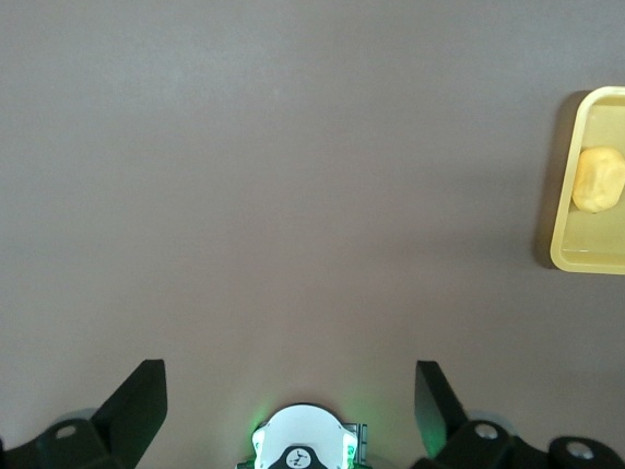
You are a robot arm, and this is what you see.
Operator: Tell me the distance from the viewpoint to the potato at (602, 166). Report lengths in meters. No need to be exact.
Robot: It's about 0.56 m away.
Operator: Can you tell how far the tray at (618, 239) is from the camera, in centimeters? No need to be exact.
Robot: The depth is 63 cm.
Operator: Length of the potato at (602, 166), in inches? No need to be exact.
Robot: Around 4 in long.
